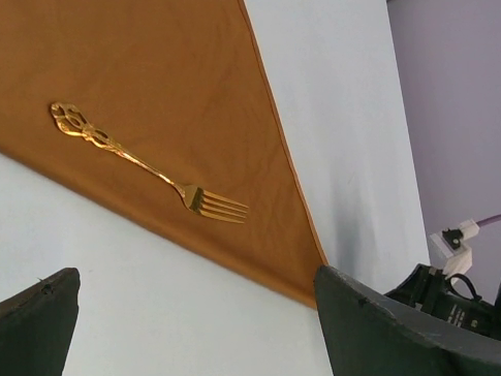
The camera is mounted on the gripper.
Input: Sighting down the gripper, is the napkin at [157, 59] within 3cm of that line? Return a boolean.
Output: false
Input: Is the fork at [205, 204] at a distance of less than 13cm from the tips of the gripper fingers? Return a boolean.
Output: false
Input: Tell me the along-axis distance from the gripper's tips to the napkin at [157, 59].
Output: 29.2cm
